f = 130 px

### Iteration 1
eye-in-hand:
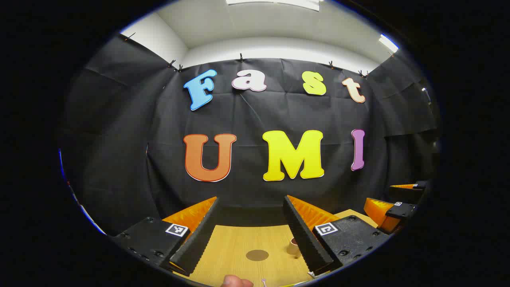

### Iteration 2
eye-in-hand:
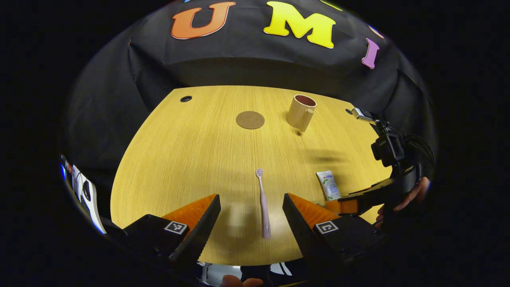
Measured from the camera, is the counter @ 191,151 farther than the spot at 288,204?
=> Yes
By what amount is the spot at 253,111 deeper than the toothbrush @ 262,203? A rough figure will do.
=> Approx. 21 cm
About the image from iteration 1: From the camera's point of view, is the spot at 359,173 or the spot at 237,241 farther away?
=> The spot at 359,173
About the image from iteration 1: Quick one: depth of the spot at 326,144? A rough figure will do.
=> Approx. 64 cm
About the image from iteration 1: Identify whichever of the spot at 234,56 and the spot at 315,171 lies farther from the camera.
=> The spot at 234,56
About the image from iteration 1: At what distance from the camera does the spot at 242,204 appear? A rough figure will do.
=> Approx. 60 cm
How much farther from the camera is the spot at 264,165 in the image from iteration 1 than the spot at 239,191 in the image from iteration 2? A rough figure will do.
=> 37 cm
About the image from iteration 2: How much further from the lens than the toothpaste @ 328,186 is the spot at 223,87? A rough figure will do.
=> Approx. 29 cm
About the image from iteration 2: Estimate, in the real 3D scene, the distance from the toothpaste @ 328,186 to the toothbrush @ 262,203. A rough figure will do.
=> Approx. 17 cm
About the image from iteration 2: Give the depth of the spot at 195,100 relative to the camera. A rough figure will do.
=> Approx. 47 cm
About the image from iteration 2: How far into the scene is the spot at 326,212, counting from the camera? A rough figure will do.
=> Approx. 9 cm
